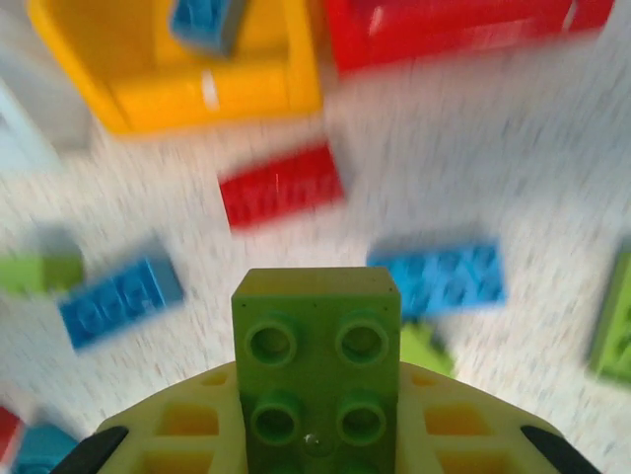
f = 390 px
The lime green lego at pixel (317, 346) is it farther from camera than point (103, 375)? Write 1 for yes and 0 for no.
0
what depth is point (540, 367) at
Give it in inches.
approx. 7.6 inches
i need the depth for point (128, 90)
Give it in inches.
approx. 7.6 inches
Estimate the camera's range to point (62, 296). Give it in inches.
approx. 9.7 inches
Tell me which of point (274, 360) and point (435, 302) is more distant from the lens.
point (435, 302)
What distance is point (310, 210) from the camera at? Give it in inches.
approx. 8.1 inches
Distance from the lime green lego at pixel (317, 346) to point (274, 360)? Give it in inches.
approx. 0.3 inches
